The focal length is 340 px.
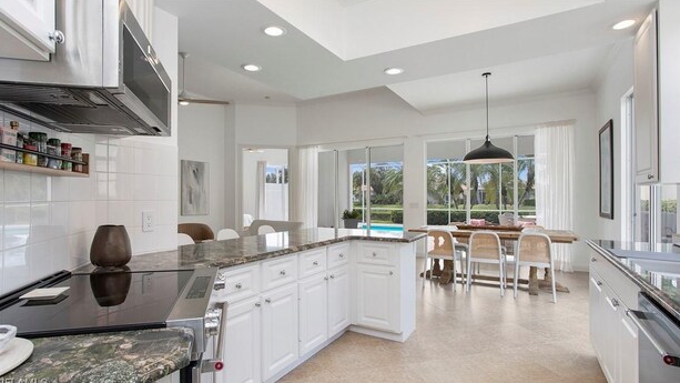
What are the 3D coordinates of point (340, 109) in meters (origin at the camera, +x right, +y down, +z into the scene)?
(0.00, -1.76, 7.35)

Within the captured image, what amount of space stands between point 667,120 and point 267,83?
3330 millimetres

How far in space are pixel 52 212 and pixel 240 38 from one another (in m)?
1.78

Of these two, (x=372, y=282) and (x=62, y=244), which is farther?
(x=372, y=282)

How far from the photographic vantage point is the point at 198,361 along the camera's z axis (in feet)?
3.16

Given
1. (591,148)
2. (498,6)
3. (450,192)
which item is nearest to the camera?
(498,6)

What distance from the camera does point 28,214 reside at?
1.30 metres

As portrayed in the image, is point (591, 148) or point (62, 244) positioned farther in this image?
point (591, 148)

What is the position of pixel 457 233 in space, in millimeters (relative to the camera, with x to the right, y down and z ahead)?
(1577, 567, 4585)

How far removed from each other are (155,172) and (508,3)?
2.71m

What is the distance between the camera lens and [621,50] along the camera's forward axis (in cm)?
381

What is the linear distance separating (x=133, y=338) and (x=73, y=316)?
11.3 inches

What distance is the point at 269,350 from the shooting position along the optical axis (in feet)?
6.86

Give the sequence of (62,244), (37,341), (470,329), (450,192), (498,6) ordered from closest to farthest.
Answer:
(37,341)
(62,244)
(498,6)
(470,329)
(450,192)

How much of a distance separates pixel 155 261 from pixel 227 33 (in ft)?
5.62

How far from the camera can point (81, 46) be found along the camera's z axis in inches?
37.4

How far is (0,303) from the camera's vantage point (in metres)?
1.10

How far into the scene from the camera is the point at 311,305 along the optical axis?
248 cm

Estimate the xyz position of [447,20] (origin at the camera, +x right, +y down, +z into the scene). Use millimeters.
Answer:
(841, -1334, 2685)

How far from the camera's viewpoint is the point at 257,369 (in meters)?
2.01

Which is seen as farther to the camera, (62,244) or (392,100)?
(392,100)

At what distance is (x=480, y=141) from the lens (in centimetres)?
665

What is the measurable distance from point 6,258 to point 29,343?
0.57m
